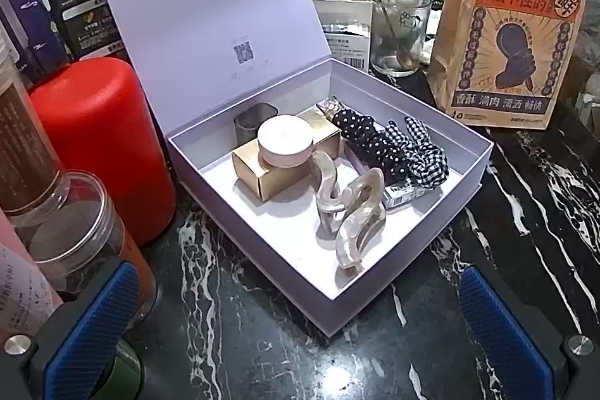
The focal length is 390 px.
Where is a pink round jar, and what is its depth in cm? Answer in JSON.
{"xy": [285, 140], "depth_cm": 33.9}
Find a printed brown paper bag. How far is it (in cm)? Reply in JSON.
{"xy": [507, 31], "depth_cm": 35.9}
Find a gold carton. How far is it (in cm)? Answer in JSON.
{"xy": [257, 171], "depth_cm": 34.2}
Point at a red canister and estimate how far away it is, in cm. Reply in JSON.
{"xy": [102, 139], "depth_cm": 25.2}
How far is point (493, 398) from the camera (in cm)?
21.2
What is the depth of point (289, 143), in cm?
33.6
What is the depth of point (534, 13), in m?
0.339
